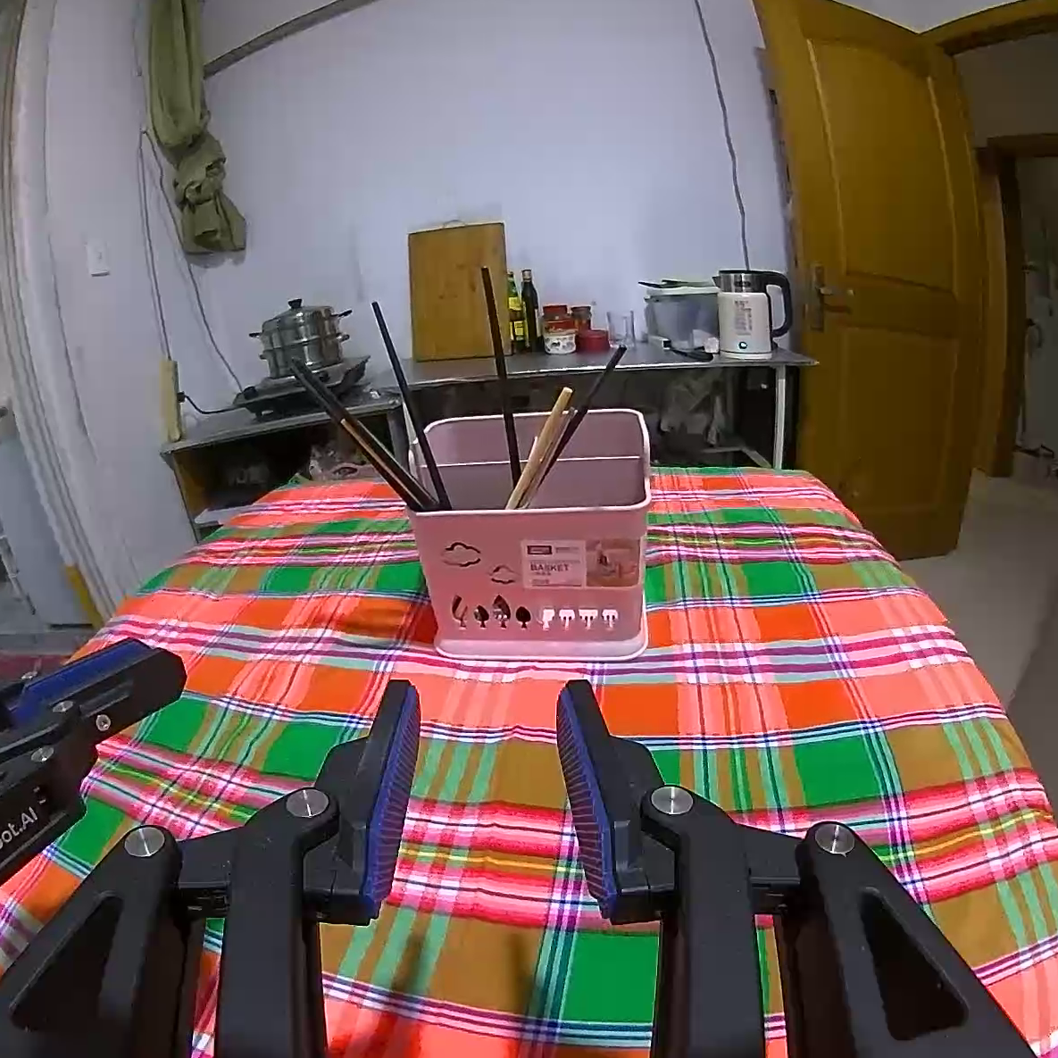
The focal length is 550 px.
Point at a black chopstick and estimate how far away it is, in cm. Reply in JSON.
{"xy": [435, 466], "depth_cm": 35.0}
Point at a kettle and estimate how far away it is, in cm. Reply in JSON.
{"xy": [747, 333], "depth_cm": 120.8}
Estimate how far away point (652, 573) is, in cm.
42.6
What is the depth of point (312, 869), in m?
0.063
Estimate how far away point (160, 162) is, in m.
1.166
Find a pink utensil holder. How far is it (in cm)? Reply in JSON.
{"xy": [544, 583], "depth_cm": 33.8}
